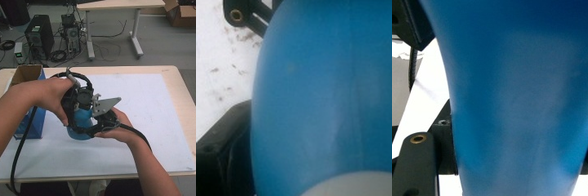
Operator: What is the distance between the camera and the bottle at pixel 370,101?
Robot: 6 centimetres
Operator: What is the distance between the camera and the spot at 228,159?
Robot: 8 centimetres
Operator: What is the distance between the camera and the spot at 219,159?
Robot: 7 centimetres
